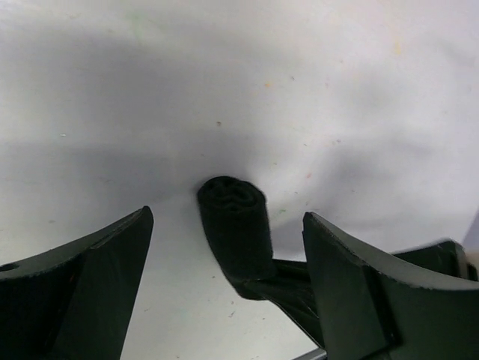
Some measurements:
Measured along the approach axis, the fingertips are short of the sock at pixel 233,225 by 19 mm.
